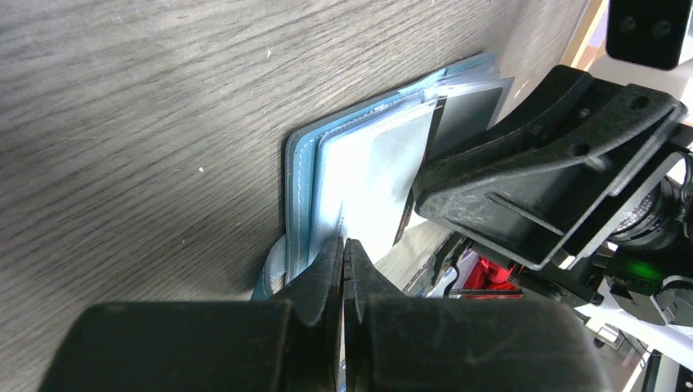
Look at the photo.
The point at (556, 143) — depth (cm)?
16.8

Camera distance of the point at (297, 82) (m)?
0.098

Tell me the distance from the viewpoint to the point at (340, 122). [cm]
11.7

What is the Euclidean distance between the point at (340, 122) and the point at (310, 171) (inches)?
0.8

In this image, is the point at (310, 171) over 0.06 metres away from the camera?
Yes

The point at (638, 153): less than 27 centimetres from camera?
Yes

